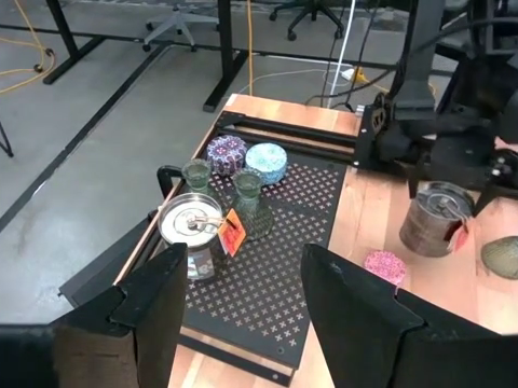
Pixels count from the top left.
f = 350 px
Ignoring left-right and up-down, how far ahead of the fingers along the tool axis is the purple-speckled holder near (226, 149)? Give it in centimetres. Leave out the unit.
44.2
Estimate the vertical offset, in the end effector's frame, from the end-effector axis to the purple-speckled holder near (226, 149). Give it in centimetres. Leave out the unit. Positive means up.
-6.0
